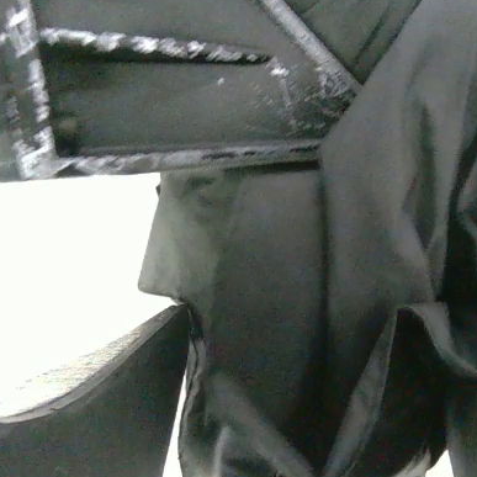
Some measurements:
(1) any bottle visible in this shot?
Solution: No, there's no bottle in view.
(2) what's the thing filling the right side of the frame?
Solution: It's dark, draped fabric with loose folds.
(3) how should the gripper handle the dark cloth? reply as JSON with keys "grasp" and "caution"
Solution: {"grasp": "pinch a loose fold between the jaws", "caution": "move slowly so the cloth doesn't snag or slip"}
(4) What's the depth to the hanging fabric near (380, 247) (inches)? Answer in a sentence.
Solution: The depth at the hanging fabric near (380, 247) is 4.7 inches.
